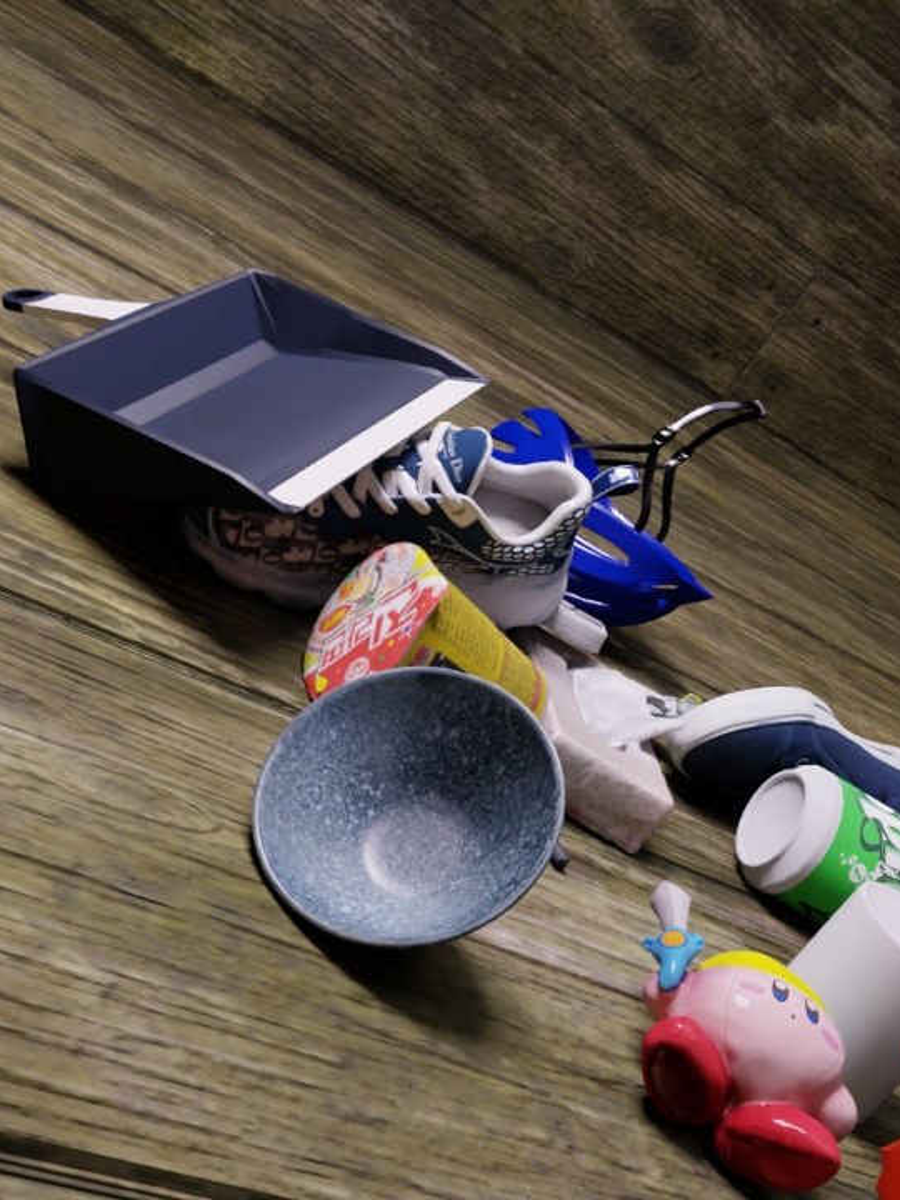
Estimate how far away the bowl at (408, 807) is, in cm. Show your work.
Edges: (251, 807), (564, 807)
Actual size ≈ 13.9 cm
Size in pixels = 564 - 251 = 313 px
Focal length ≈ 1530 px
Depth = focal length × actual size / size in pixels = 1530 × 13.9 / 313 = 67.9 cm
